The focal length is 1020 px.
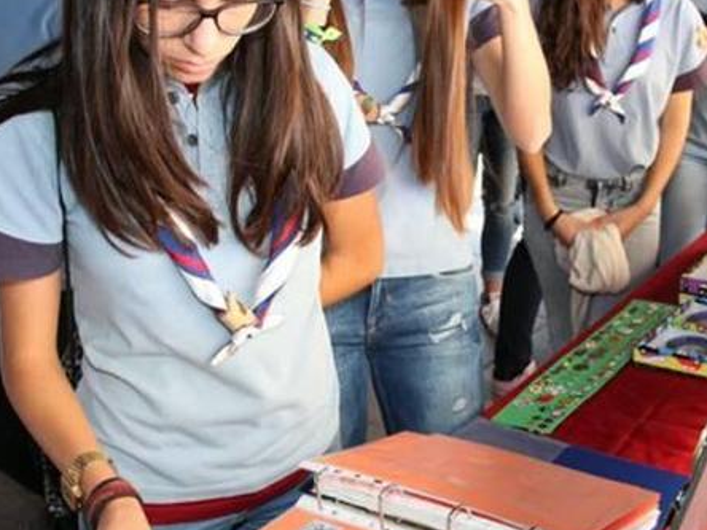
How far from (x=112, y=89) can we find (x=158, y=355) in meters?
0.27

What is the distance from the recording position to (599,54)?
2.01 meters

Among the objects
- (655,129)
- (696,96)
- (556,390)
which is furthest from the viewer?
(696,96)

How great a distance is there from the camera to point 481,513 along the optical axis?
888 millimetres

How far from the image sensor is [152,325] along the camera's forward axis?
39.2 inches

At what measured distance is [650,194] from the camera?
2069mm

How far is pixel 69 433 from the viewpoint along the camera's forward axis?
0.99 meters

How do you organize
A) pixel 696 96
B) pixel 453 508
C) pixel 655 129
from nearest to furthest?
pixel 453 508
pixel 655 129
pixel 696 96

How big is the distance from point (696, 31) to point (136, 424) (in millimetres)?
1522

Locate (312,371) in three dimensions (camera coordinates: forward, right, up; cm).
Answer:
(110, -4, -12)

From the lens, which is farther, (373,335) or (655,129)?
(655,129)

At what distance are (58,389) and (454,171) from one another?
2.06ft

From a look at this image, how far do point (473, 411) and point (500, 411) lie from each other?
0.18m

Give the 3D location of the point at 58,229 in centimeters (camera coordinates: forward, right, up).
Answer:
(96, -27, 3)

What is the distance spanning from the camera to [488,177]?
3385 mm

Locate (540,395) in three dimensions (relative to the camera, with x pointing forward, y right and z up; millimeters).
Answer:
(1336, 249, -173)

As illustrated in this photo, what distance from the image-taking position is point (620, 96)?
201 centimetres

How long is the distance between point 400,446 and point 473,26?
610mm

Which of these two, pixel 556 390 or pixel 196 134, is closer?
pixel 196 134

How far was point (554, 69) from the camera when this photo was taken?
2039 mm

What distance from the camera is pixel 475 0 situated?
1.35m

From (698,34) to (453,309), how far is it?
100 cm

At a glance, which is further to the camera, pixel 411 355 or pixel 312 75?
pixel 411 355
